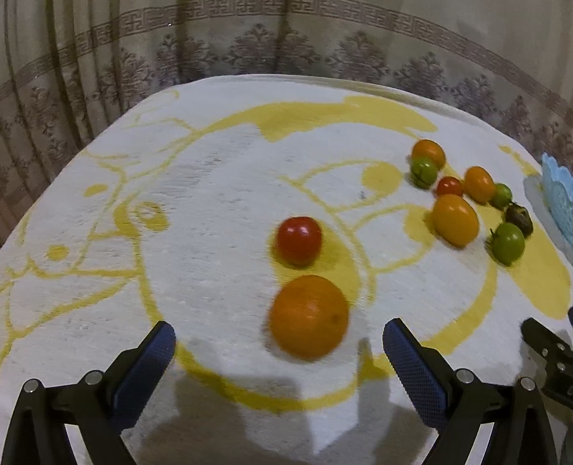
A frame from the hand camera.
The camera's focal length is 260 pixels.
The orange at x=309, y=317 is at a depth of 4.0 inches.
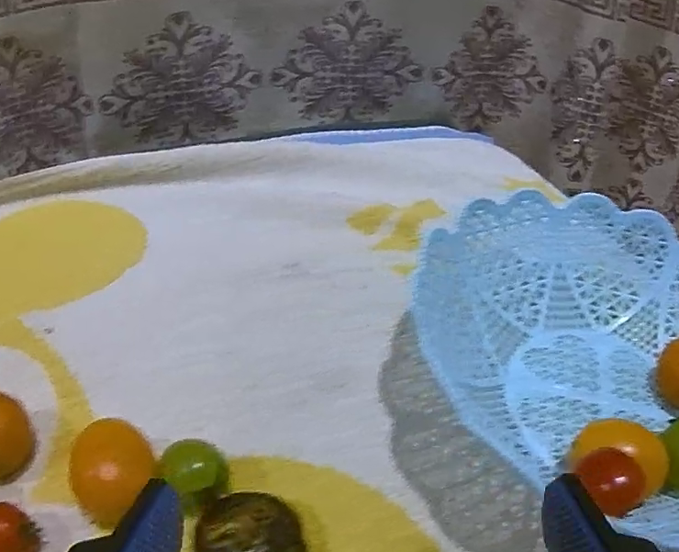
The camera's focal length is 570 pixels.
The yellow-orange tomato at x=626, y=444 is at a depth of 7.5 inches.
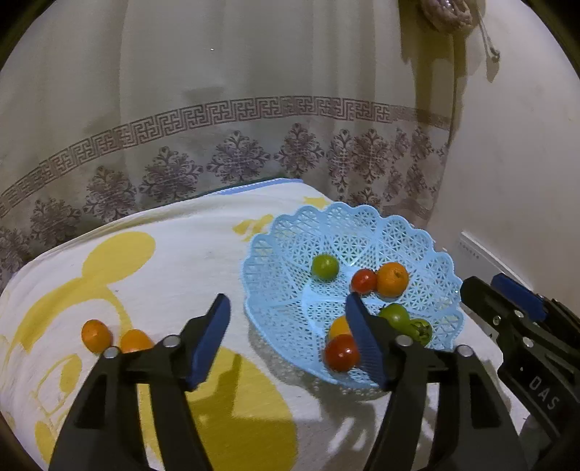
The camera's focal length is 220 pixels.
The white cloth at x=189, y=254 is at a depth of 11.3 inches.
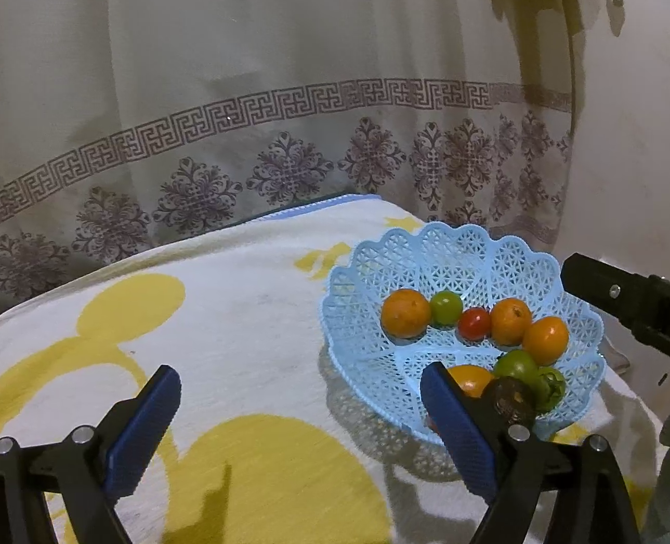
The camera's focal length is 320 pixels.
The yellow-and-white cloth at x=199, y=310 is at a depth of 12.1 inches.
